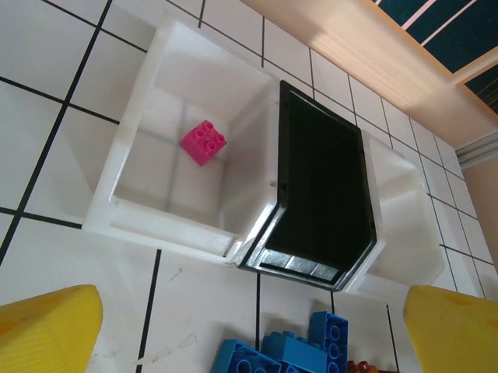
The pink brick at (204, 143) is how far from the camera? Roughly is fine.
Roughly 30 cm.
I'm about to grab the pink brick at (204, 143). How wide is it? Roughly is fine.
Roughly 4 cm.
